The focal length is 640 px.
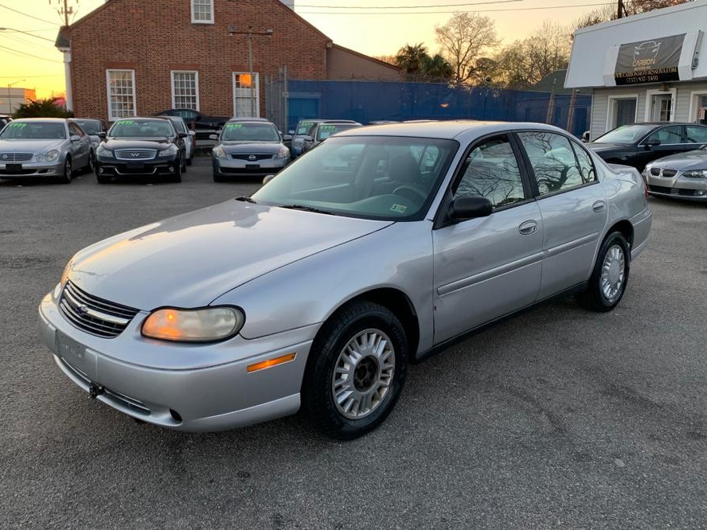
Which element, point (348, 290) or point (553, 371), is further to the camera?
point (553, 371)

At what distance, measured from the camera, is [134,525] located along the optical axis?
8.36 ft

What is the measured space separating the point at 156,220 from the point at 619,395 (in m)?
7.62

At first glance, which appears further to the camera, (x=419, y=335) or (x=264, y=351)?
(x=419, y=335)

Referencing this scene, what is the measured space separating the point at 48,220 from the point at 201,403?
8.18 m

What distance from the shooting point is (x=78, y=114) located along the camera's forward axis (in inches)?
1217

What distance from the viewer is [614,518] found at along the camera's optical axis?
2615mm

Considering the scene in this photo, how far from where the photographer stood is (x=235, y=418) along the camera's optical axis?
9.19 ft

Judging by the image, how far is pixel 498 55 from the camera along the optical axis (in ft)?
181

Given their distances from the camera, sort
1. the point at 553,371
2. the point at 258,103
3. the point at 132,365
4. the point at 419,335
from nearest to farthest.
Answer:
the point at 132,365
the point at 419,335
the point at 553,371
the point at 258,103

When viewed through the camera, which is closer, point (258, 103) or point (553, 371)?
point (553, 371)

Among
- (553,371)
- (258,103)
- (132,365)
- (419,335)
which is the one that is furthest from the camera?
(258,103)

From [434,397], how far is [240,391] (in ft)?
4.53

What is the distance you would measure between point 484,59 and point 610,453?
185 feet

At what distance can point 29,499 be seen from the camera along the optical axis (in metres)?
2.70

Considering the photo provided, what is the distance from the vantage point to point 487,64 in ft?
181

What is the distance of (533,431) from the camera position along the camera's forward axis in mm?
3323

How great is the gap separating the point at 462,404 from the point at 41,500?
84.7 inches

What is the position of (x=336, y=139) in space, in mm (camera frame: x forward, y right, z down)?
(4671, -124, -910)

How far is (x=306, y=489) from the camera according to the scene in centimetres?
282

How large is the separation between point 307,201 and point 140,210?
298 inches

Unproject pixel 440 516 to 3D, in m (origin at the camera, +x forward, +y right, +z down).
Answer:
(2.63, 0.36, 1.02)

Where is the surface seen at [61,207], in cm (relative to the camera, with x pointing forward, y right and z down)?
(1115, -508, -100)
